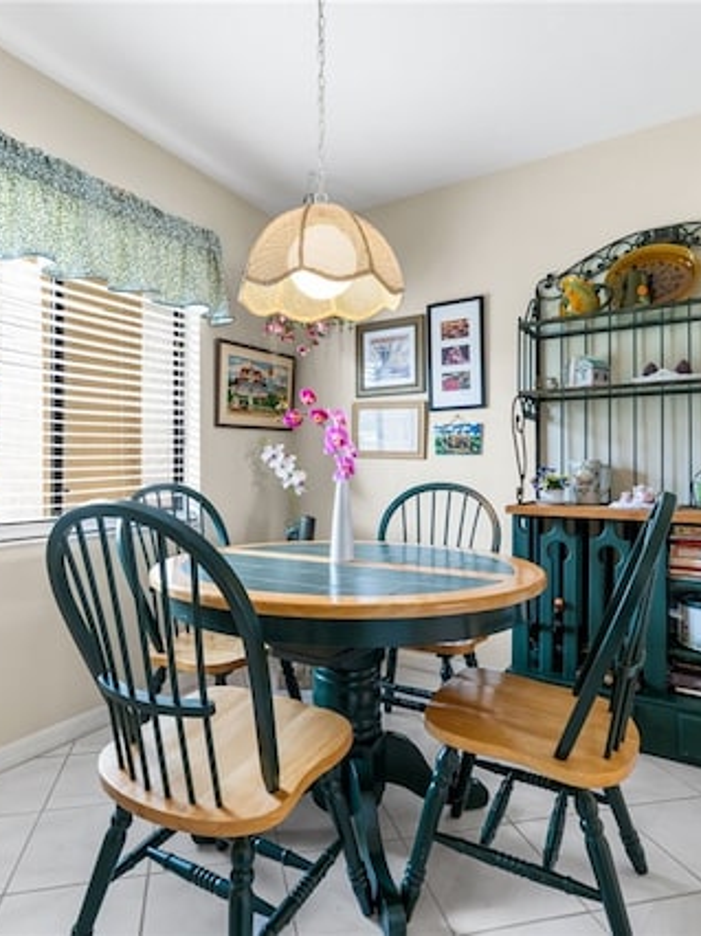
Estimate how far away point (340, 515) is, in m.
1.901
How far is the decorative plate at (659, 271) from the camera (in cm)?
249.8
